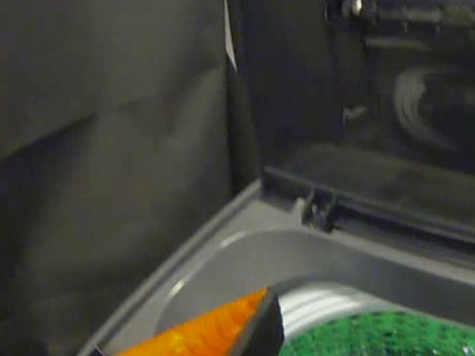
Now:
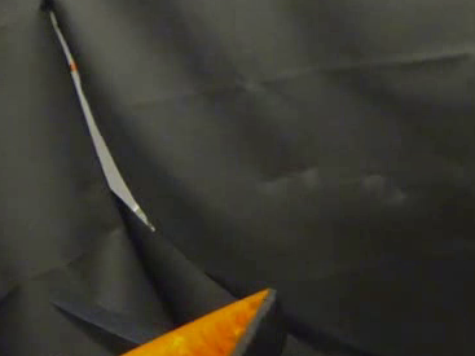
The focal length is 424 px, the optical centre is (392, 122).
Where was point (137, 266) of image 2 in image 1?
[223, 106]
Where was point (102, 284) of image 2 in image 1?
[184, 118]
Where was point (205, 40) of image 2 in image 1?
out of view
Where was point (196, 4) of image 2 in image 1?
out of view
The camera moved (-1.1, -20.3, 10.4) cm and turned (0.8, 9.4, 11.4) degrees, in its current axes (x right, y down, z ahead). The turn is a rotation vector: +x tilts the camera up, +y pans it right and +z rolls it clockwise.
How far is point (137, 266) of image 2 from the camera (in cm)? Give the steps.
In image 1: (223, 106)
Lens distortion: too large to triangulate
Depth by eye ≈ 55.6 cm
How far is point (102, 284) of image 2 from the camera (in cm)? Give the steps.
In image 1: (184, 118)
Lens distortion: too large to triangulate
Depth by eye ≈ 49.9 cm
